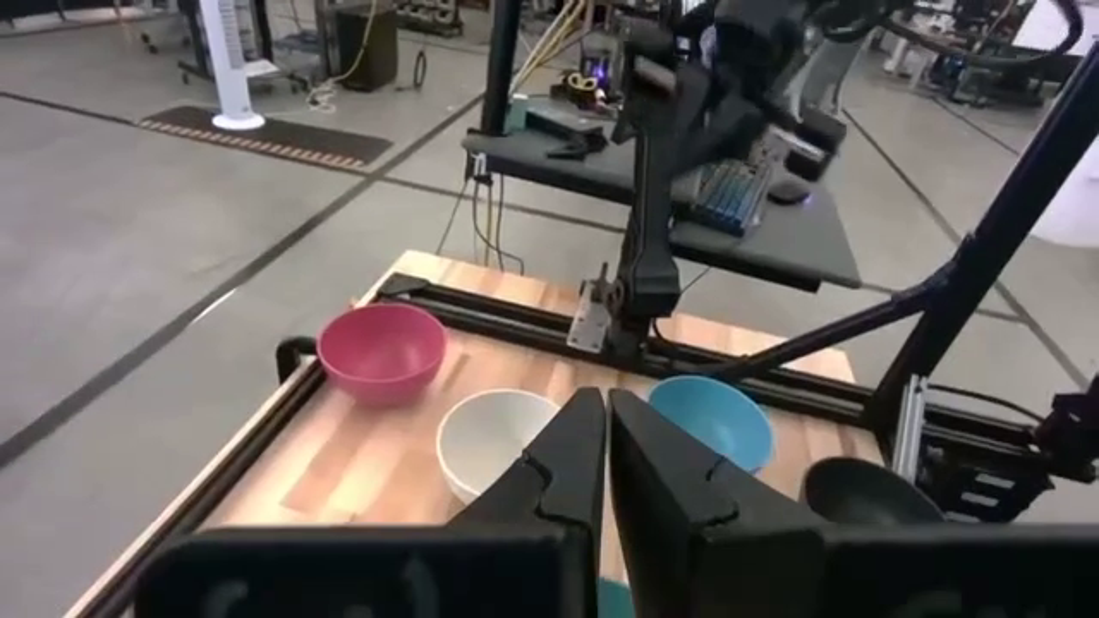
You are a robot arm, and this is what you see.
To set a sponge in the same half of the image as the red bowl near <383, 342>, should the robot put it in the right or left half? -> left
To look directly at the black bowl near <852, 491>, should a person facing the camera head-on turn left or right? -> left
